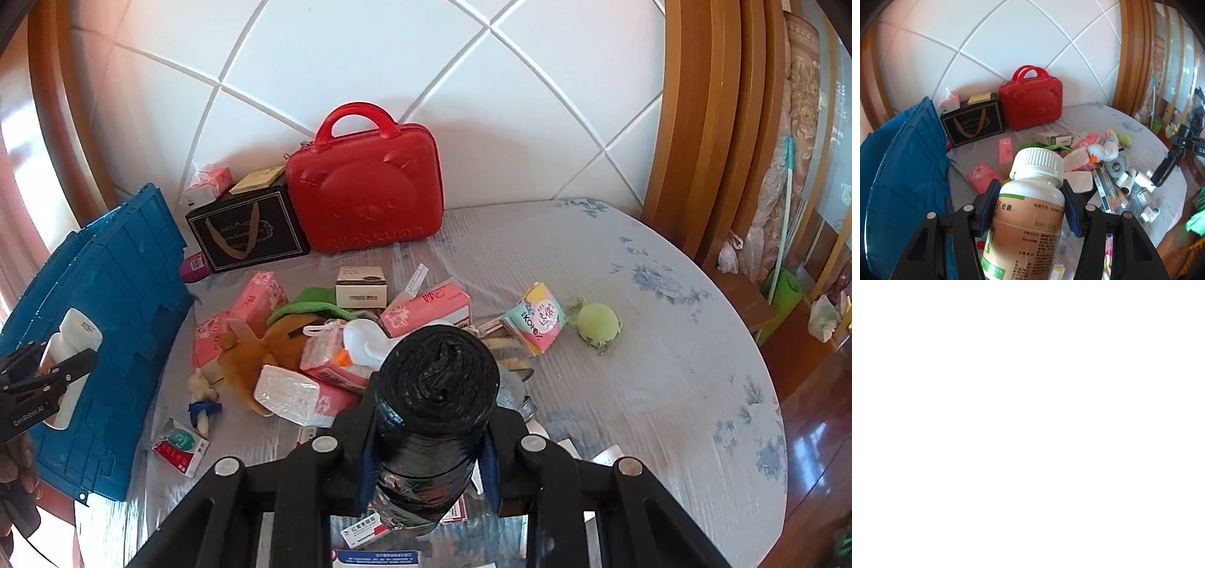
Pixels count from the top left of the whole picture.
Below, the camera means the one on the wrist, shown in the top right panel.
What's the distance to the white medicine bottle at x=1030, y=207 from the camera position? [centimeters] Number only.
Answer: 7.5
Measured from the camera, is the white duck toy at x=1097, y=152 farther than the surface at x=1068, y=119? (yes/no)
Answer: No.
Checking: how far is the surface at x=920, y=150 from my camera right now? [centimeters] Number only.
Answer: 23.3
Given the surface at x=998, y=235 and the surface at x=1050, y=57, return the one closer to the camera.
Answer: surface at x=998, y=235
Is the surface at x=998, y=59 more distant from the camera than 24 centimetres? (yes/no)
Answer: Yes.
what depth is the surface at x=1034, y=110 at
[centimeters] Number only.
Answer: 58.6
